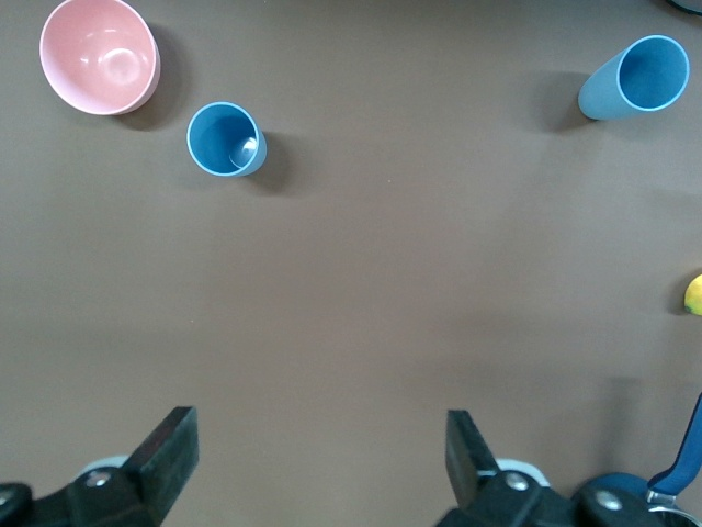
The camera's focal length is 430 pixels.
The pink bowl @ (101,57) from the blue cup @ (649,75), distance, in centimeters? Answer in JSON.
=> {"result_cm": 67.5}
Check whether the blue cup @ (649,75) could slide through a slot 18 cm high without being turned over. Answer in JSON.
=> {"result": true}
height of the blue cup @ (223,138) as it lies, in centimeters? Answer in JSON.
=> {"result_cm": 10.4}
